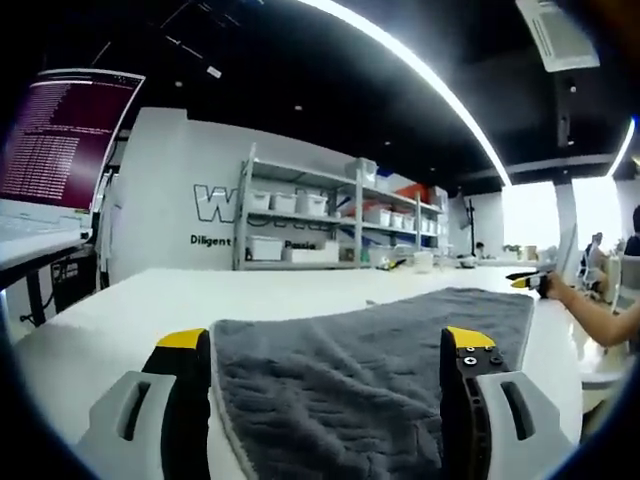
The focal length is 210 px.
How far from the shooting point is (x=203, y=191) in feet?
7.73

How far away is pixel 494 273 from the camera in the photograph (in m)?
1.00

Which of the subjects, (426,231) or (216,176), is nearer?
(216,176)

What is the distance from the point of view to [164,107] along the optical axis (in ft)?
5.92

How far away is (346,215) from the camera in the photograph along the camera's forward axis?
3511 mm

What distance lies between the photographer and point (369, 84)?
1.96 m

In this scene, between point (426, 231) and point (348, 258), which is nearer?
point (348, 258)

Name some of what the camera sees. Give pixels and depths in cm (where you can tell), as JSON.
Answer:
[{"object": "grey towel", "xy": [380, 361], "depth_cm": 20.1}, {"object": "monitor", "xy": [60, 141]}, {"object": "bright strip light", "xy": [424, 71], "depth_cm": 139.9}]

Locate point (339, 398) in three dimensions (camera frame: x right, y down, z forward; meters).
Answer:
(0.012, 0.128, 0.136)

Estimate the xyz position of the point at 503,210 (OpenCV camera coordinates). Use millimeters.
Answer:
(4851, -774, 4185)

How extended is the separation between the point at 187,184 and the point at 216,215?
1.889 feet

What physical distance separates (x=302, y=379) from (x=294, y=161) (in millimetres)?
3244

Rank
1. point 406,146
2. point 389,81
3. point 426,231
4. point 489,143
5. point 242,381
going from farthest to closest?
point 426,231 → point 406,146 → point 489,143 → point 389,81 → point 242,381

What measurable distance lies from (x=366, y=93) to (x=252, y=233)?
2.33m

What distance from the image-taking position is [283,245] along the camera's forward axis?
9.670 ft

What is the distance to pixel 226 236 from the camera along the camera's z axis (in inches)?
99.62

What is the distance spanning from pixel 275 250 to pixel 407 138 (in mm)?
2732

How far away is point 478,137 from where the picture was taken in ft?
7.60
